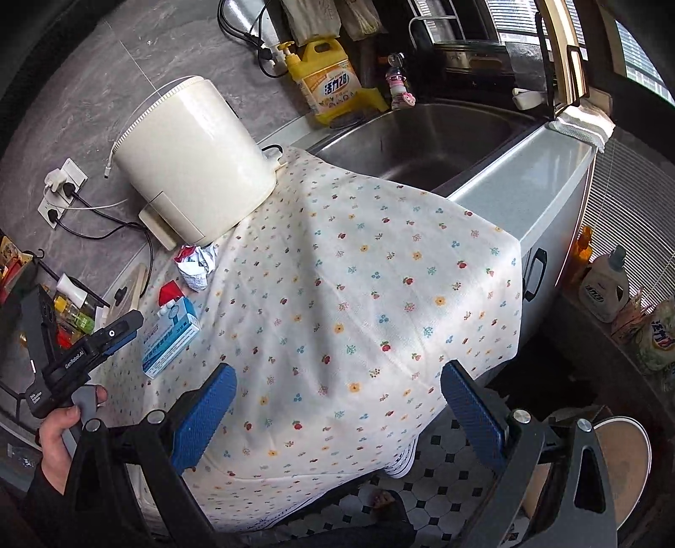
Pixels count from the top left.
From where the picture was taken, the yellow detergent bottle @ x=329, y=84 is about 0.457 m away.
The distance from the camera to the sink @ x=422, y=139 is 0.492 m.
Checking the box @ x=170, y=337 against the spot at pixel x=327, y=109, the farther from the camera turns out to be the spot at pixel x=327, y=109.
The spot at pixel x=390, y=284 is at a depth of 0.207 m.
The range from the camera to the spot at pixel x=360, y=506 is 0.782 m.
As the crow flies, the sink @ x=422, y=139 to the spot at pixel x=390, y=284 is 0.462 m.
